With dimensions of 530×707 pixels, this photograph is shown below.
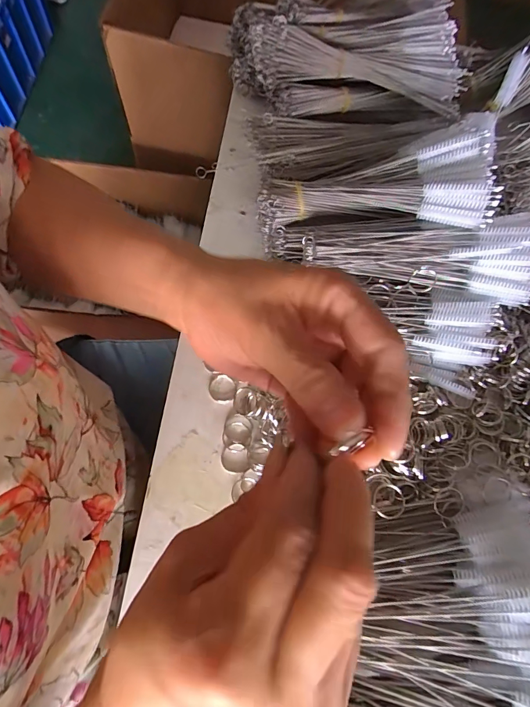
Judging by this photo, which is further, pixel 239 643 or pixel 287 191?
pixel 287 191

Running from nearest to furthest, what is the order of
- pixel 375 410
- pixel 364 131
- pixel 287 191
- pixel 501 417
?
pixel 375 410, pixel 501 417, pixel 287 191, pixel 364 131

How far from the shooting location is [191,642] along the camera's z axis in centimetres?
10.3

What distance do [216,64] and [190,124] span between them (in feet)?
0.49

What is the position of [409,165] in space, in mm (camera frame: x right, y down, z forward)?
(130, -168, 341)

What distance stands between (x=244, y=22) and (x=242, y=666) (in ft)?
1.92

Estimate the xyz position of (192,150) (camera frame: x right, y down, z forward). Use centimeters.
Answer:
(-15.3, -42.4, 79.5)

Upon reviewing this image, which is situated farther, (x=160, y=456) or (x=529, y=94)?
(x=529, y=94)

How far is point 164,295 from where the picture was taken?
198mm

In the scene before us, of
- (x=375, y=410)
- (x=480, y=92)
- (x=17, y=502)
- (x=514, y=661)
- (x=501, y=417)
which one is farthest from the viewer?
(x=480, y=92)

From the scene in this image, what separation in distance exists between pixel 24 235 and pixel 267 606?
0.27 metres

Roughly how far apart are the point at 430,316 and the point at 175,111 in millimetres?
657

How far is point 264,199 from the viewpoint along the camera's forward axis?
35.1cm

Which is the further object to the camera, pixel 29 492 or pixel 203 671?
pixel 29 492

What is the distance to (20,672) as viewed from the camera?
16.0cm

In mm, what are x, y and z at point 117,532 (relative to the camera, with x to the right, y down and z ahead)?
(-108, 131, 278)

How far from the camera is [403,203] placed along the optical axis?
0.34 m

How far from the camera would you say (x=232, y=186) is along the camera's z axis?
39.3 cm

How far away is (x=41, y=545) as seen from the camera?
0.614 feet

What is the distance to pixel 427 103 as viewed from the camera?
1.341 ft

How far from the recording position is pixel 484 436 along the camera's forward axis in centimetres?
32.7

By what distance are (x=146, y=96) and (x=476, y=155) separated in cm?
63.3

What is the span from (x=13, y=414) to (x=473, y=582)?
0.30m
